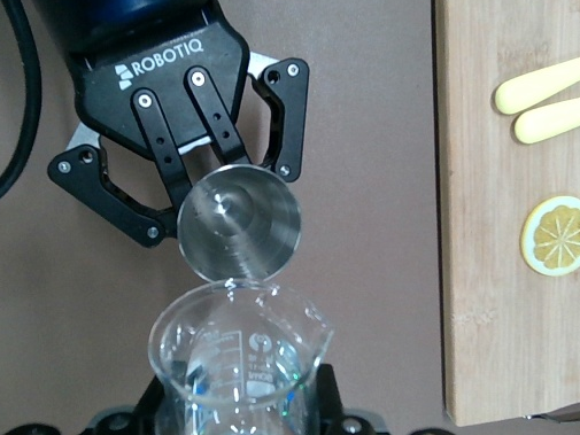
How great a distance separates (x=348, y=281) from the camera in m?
0.330

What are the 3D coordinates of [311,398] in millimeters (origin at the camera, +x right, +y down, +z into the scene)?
(7, 56, 136)

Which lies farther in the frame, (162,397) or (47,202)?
(47,202)

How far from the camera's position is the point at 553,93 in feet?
0.978

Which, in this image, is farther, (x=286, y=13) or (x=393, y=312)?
(x=393, y=312)

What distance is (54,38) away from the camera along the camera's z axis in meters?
0.151

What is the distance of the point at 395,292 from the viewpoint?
33.6cm

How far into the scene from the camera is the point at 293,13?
0.291m

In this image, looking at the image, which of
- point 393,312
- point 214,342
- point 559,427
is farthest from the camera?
point 559,427

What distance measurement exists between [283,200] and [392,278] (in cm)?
20.7

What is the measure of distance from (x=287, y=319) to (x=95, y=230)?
7.49 inches

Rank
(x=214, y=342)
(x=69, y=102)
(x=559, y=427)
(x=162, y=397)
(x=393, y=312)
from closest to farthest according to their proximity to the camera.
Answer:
(x=162, y=397), (x=214, y=342), (x=69, y=102), (x=393, y=312), (x=559, y=427)

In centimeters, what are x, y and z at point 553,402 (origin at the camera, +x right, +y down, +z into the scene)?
(20.9, 14.7, 35.3)

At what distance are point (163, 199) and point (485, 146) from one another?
8.75 inches

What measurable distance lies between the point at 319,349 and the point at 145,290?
186 mm

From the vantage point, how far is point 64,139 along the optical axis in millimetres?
288

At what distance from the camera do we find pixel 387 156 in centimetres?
31.6

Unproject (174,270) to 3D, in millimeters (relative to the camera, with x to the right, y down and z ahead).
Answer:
(-82, 37, 311)

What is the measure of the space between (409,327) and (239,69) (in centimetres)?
25.3

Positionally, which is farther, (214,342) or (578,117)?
(578,117)

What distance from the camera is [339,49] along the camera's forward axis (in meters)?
0.299

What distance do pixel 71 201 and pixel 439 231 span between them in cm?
26.2

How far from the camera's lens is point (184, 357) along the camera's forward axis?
0.145 meters
